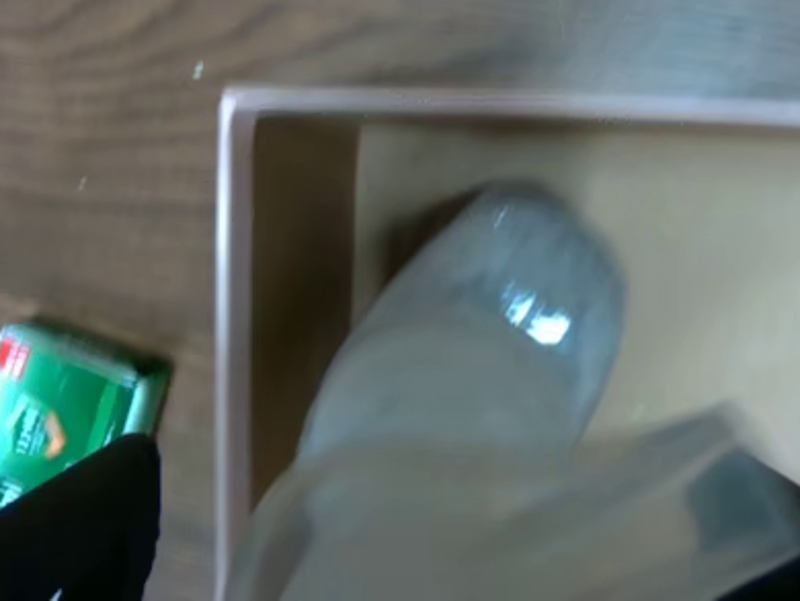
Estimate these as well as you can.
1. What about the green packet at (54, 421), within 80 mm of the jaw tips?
No.
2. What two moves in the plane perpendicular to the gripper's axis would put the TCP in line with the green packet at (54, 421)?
Left by 128 mm, down by 83 mm.
